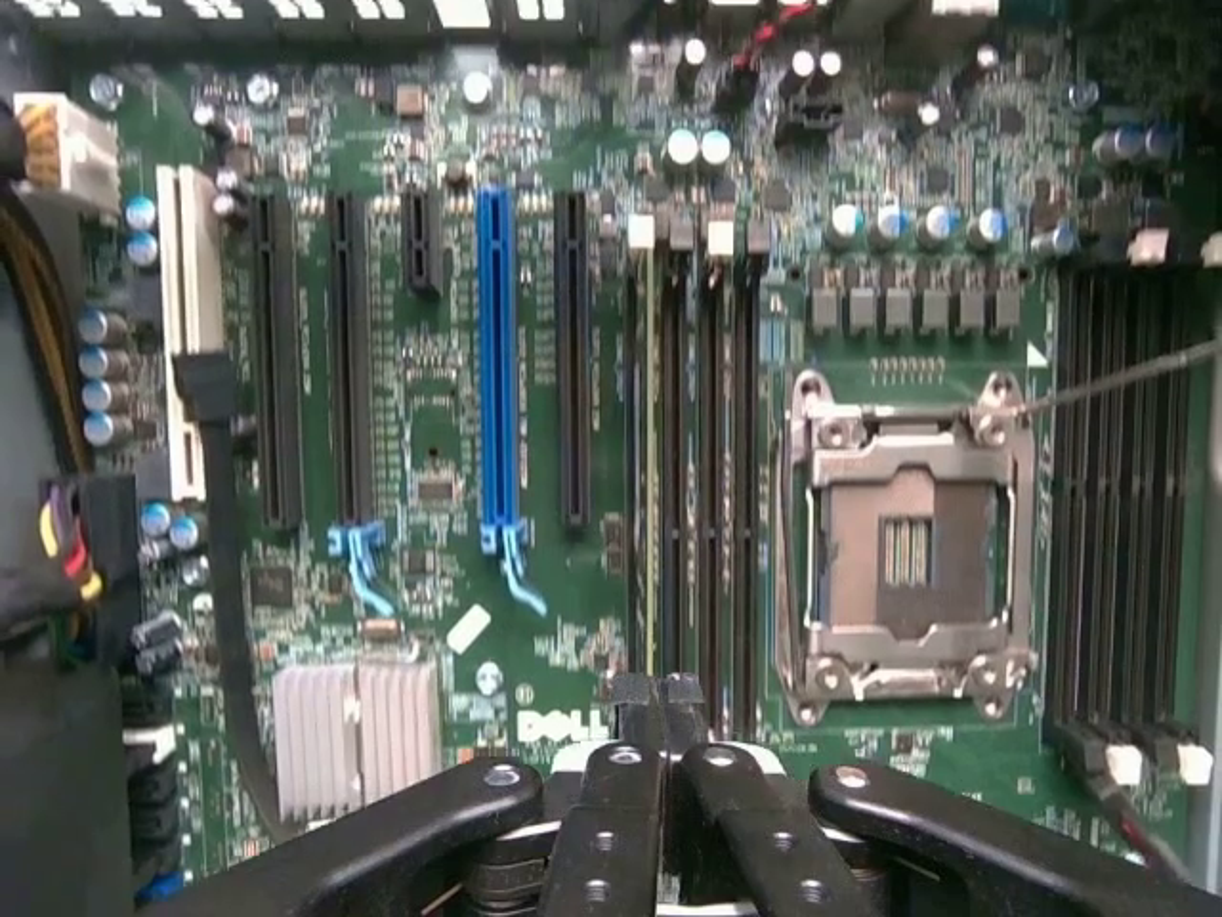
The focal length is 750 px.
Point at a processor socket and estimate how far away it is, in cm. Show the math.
Pixel: (913, 497)
Edge pixels: (904, 407), (904, 696)
Size in the image = 696 - 407 = 289 px
Real size ~ 8.4 cm
Distance from the camera = focal length * real size / size in the image = 750 * 8.4 / 289 = 21.8 cm
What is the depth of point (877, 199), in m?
0.21
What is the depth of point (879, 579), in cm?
21.8
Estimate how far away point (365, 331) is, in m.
0.21
